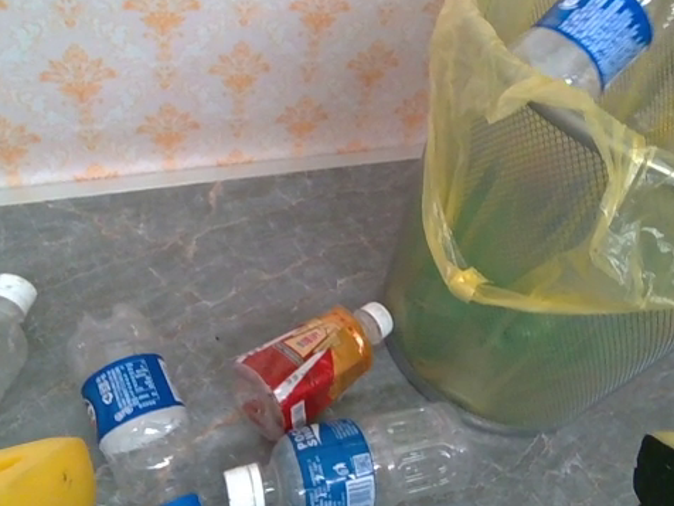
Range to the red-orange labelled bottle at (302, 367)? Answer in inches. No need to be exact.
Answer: Maybe 15 inches.
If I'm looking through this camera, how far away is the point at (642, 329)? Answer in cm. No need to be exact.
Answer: The depth is 31 centimetres.
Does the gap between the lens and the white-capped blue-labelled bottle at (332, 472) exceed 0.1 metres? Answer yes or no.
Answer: Yes
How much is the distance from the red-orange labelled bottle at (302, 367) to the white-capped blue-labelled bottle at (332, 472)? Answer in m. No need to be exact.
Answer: I'd say 0.07 metres.
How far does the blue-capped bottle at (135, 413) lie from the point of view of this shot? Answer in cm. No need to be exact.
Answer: 35 centimetres from the camera.
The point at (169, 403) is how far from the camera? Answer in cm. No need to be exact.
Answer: Roughly 36 centimetres.
